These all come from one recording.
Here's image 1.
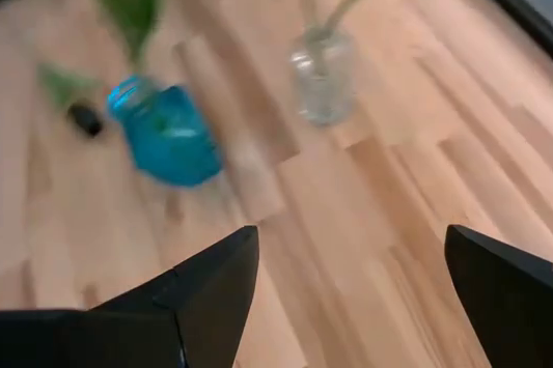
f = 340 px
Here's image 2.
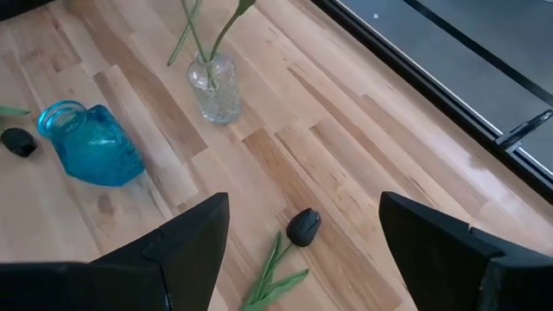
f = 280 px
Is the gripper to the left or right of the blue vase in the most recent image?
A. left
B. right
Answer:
B.
